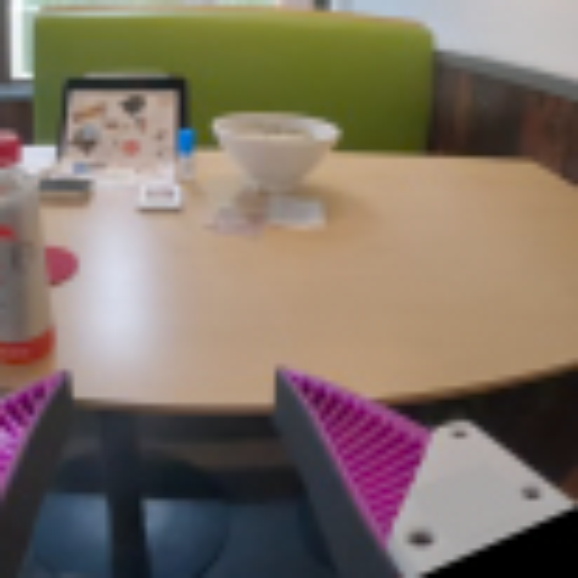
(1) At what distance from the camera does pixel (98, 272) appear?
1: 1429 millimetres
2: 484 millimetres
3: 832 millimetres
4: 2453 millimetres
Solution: 2
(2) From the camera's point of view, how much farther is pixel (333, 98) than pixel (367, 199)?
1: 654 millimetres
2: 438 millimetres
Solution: 1
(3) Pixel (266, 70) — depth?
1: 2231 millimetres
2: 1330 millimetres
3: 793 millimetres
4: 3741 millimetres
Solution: 2
